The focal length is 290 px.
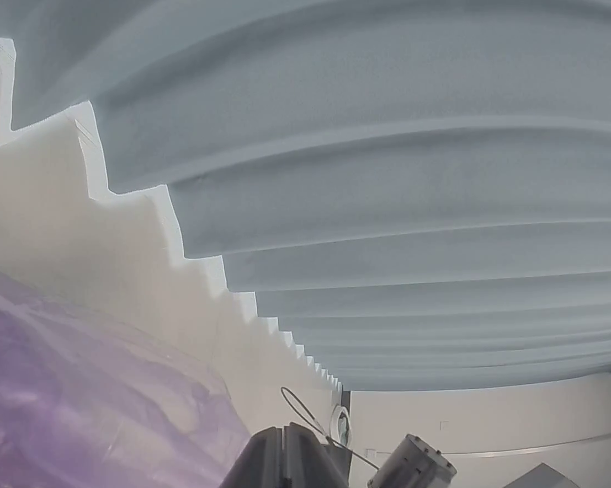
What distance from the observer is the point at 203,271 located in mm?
654

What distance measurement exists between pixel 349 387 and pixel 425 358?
1.323 m

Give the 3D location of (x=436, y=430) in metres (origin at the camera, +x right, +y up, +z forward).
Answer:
(1.239, -1.641, 2.143)

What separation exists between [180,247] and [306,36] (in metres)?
0.463

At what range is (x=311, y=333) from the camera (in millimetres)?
1065

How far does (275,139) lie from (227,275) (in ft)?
1.438

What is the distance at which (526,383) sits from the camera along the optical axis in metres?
2.074

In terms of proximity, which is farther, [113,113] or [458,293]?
[458,293]

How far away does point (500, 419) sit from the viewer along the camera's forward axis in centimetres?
200.8

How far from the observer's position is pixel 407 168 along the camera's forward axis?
0.420 meters

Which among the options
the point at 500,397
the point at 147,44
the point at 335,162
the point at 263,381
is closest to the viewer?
the point at 147,44

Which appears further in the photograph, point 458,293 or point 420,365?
point 420,365

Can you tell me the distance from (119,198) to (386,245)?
51.0 centimetres

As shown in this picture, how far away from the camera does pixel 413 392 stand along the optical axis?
2.337 m

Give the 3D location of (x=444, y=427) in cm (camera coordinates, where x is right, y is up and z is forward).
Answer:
(130.1, -160.6, 213.6)

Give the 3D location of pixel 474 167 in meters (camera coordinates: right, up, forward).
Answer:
(0.255, 0.120, 0.399)

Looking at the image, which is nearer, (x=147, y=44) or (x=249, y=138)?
(x=147, y=44)

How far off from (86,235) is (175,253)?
210 millimetres

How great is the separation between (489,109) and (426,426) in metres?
2.768

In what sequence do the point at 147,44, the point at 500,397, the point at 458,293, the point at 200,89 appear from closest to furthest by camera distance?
the point at 147,44 → the point at 200,89 → the point at 458,293 → the point at 500,397

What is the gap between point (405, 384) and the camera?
2.036 m

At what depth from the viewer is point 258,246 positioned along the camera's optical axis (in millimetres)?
512

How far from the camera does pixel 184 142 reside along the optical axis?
0.343 m
